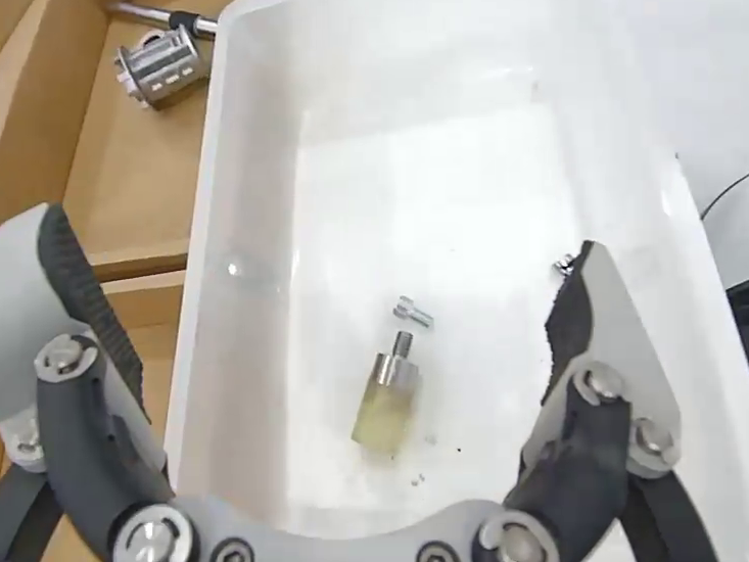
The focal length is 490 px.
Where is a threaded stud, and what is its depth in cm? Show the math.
Pixel: (389, 395)
Opposite edges: (373, 453), (408, 331)
Size in the image = √((408 − 373)² + (453 − 331)²) = 127 px
Real size ≈ 6.4 cm
Distance = focal length × real size / size in the image = 490 × 6.4 / 127 = 24.7 cm
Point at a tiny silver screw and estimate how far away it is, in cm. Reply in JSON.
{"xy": [412, 313], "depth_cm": 27.3}
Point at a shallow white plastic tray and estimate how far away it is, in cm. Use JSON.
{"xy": [224, 161], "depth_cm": 25.7}
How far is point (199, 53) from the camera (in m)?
0.394
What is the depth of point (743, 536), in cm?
12.9
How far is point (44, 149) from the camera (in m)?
0.404
